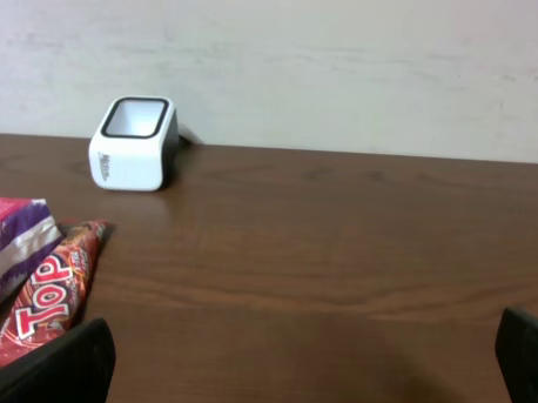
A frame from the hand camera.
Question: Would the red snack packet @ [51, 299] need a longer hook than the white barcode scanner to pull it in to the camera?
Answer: no

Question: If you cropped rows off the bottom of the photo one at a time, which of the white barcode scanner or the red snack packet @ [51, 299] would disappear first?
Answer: the red snack packet

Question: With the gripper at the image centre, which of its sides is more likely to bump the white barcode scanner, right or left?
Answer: left

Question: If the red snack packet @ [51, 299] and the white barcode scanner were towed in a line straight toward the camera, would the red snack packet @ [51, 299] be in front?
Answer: yes

